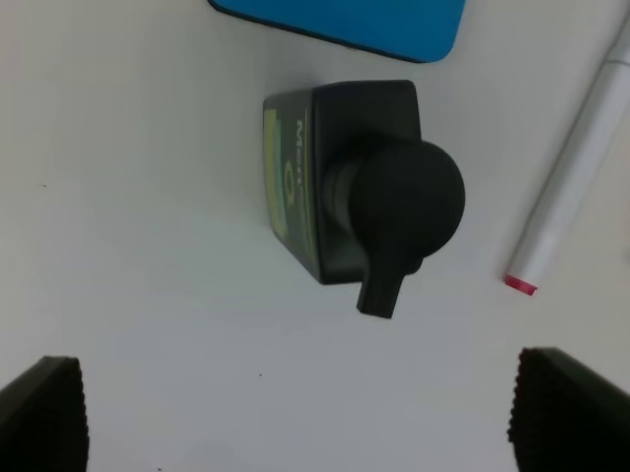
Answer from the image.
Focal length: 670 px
Question: What's the lateral misalignment of the marker at 606,103 relative to the jaws?
A. 15.1 centimetres to the right
B. 15.1 centimetres to the left
Answer: A. 15.1 centimetres to the right

Question: How far forward of the tool tip is the marker at 606,103, along the tool axis?
A. 10.9 centimetres
B. 40.9 centimetres
C. 21.1 centimetres
Answer: C. 21.1 centimetres

Question: How much does the wrist need to advance for the fingertips to be even with the dark green pump bottle at 367,197?
A. 51.5 centimetres
B. 25.1 centimetres
C. 12.2 centimetres
D. 6.0 centimetres
Answer: D. 6.0 centimetres

Question: In the tool frame, what's the up-or-down component of the offset to the dark green pump bottle at 367,197 from the tool axis?
Answer: 1.1 centimetres up.

Question: State whether the dark green pump bottle at 367,197 appears left or right of the gripper.
A. right
B. left
Answer: A. right

